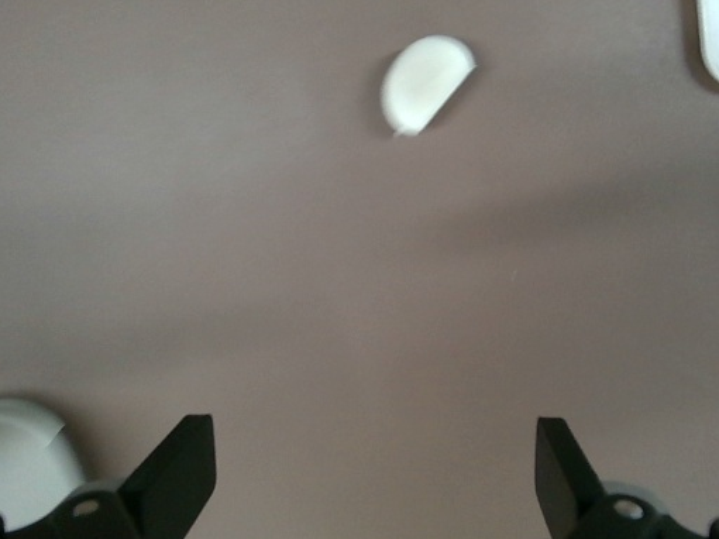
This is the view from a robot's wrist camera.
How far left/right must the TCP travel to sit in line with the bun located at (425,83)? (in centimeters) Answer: 2.0 cm right
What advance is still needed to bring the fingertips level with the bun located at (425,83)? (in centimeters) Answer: 19.5 cm
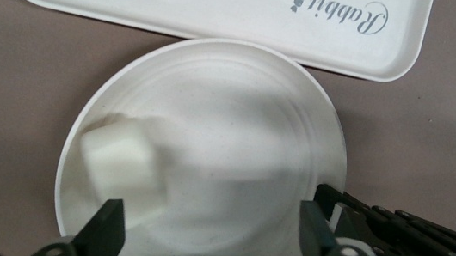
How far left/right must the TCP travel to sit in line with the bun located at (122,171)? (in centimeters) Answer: 6.1 cm left
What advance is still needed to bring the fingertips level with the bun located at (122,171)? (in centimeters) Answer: 5.1 cm
